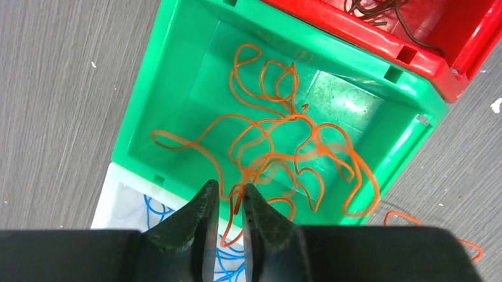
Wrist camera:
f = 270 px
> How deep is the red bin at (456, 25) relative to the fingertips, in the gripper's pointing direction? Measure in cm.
about 8.2 cm
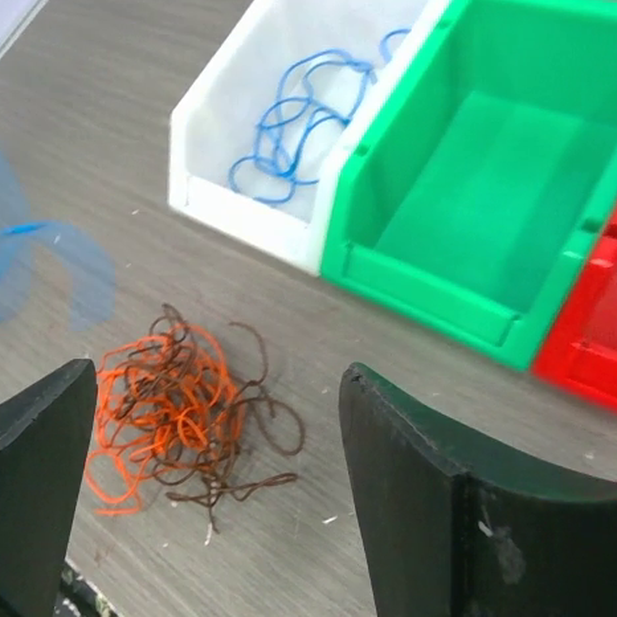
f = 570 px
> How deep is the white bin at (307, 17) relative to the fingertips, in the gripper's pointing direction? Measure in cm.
about 33.6 cm
